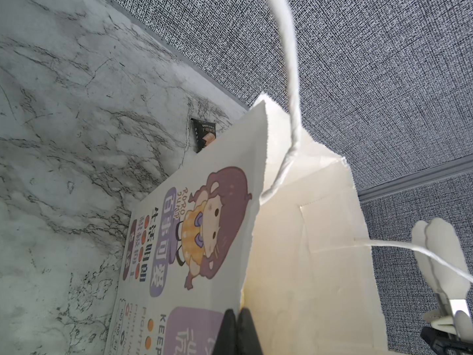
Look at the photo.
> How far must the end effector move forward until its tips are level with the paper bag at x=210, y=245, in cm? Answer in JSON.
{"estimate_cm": 3.1}
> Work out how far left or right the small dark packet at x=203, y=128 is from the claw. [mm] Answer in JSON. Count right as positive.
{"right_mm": -50}
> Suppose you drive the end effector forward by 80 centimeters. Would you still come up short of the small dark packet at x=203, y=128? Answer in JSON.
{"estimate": false}
